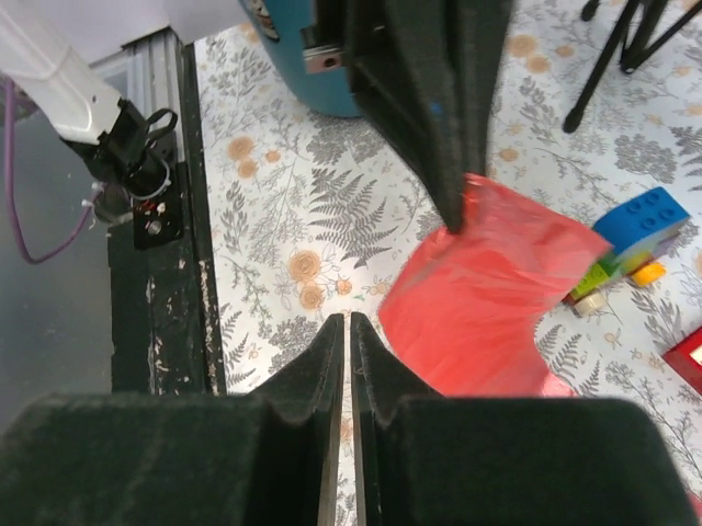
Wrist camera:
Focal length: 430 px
Q: With respect to the small brick toy car at (642, 227), does a rightward slide of the gripper in the camera image move it away from it or toward it?
A: toward it
Q: If the image is split into two equal columns numbered 0 and 1 from the left, which holds the small brick toy car at (642, 227), column 0 or column 1?
A: column 1
